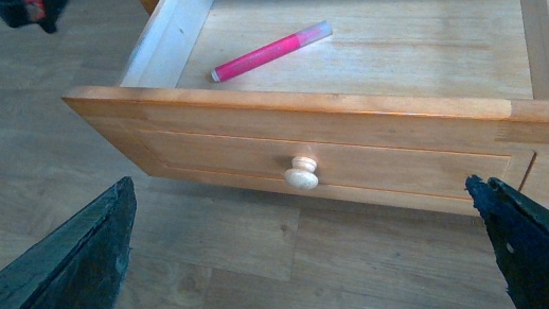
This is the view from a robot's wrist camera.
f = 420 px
**What's the fingertip-to-target distance if the target is the round knob at (302, 173), in m?**
0.206 m

